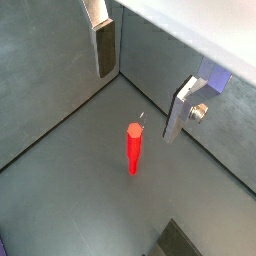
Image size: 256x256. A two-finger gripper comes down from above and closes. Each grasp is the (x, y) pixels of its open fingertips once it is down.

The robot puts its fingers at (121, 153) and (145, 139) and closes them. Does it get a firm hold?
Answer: Yes

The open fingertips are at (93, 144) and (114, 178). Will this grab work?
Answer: No

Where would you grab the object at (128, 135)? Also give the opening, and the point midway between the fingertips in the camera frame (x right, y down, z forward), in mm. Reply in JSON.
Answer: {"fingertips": [[120, 144], [147, 147]], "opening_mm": 43, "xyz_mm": [15, 20, 255]}

